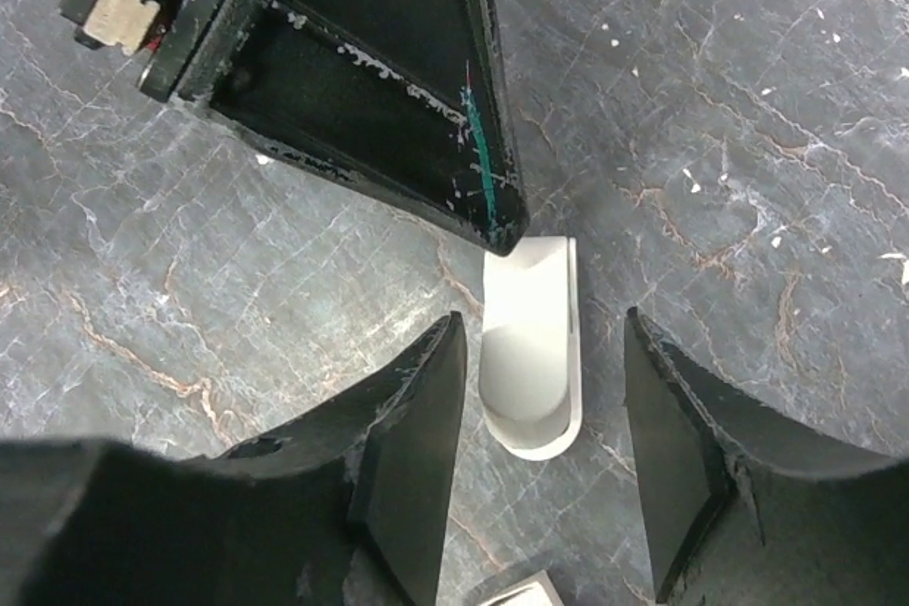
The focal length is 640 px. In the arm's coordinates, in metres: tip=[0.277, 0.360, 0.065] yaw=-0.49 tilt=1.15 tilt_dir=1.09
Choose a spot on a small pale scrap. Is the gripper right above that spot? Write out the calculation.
Small pale scrap: at (119, 22)
Going straight down, the gripper lands at: (548, 339)
Gap right in the image: about -0.058 m
Gap up in the image: about 0.035 m
Image right, in the arm's axes = (cos(yaw), sin(yaw)) = (cos(-0.49), sin(-0.49)) = (0.882, -0.471)
Image up, in the arm's axes = (-sin(yaw), cos(yaw)) = (0.471, 0.882)
Move = gap right * image right + gap up * image up = -0.058 * (0.882, -0.471) + 0.035 * (0.471, 0.882) = (-0.035, 0.058) m
Target = tip + move = (0.277, 0.360) + (-0.035, 0.058) = (0.242, 0.418) m
Length of the move = sqrt((-0.035)^2 + 0.058^2) = 0.068 m
Lined up (within 0.02 m)? 0.068 >= 0.02, so no
